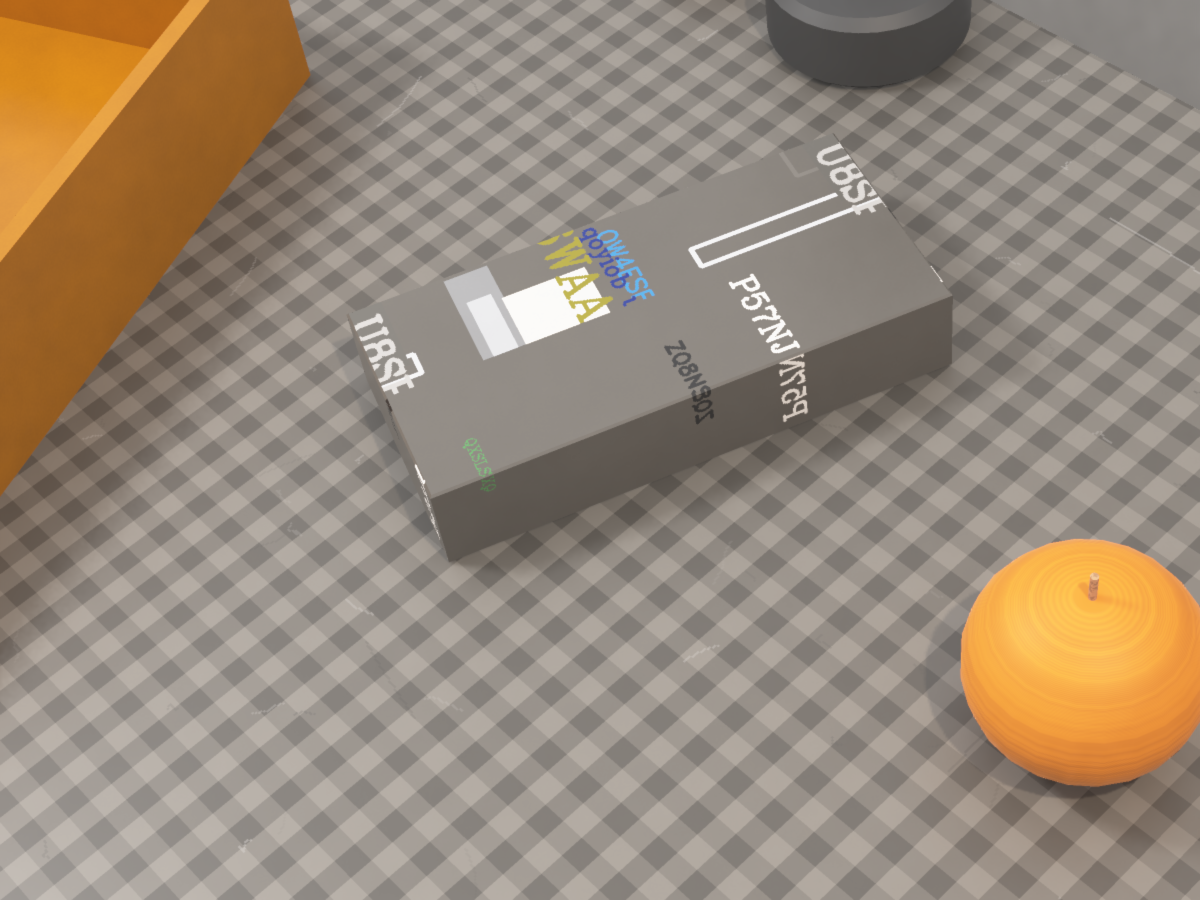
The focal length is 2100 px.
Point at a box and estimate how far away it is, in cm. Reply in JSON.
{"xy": [650, 342], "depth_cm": 70.9}
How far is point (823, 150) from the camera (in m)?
0.76
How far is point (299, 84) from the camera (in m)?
0.87
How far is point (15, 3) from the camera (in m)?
0.91
